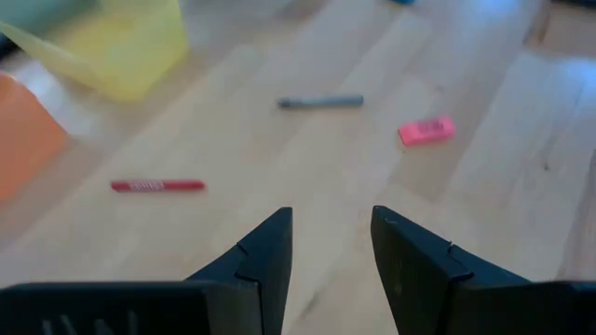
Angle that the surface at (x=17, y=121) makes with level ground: 84°
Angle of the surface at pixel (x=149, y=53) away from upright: 6°
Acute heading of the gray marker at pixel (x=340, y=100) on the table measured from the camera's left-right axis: 0°
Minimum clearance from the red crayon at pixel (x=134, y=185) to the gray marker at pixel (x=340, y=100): 113mm
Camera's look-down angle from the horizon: 60°
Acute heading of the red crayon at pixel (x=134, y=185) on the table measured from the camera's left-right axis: 0°
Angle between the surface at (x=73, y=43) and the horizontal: 2°
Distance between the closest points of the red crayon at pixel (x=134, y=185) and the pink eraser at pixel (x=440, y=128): 192mm
